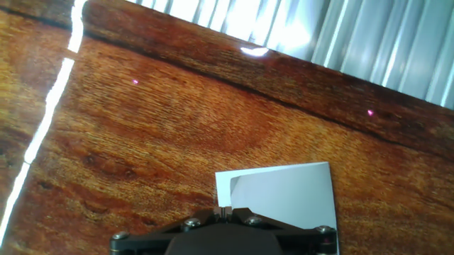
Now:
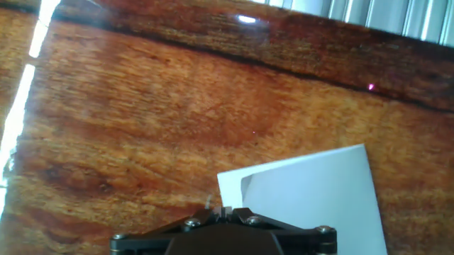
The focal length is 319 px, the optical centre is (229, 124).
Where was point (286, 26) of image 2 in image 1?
[277, 65]
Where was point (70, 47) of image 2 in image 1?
[111, 64]
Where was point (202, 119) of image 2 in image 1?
[207, 129]
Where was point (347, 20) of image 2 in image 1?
[325, 66]
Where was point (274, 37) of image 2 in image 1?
[267, 73]
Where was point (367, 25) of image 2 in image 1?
[341, 71]
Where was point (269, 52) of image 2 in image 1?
[263, 83]
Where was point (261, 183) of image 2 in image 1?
[247, 183]
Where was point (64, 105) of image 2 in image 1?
[103, 108]
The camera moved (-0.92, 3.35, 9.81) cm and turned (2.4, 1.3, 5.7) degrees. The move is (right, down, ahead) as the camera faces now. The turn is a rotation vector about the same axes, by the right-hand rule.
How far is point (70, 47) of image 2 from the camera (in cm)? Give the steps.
Match in image 1: (111, 64)
Lens distortion: small
Corrected for the turn = (111, 64) rotated by (-2.4, -1.3, -5.7) degrees = (99, 90)
Parallax in y = 90 − 47 = 43 px
Pixels from centre = 90 − 124 = -34 px
Depth = (focal length × move down − pixels from centre × move ahead) / parallax = (319 × 3.35 − (-34) × 9.81) / 43 = (1068.65 − (-333.54)) / 43 = 1402.19 / 43 = 32.6 cm
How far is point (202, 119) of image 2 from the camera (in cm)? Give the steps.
Match in image 1: (207, 129)
Lens distortion: small
Corrected for the turn = (207, 129) rotated by (-2.4, -1.3, -5.7) degrees = (201, 145)
Parallax in y = 145 − 119 = 26 px
Pixels from centre = 145 − 124 = 21 px
Depth = (focal length × move down − pixels from centre × move ahead) / parallax = (319 × 3.35 − 21 × 9.81) / 26 = (1068.65 − 206.01) / 26 = 862.64 / 26 = 33.2 cm
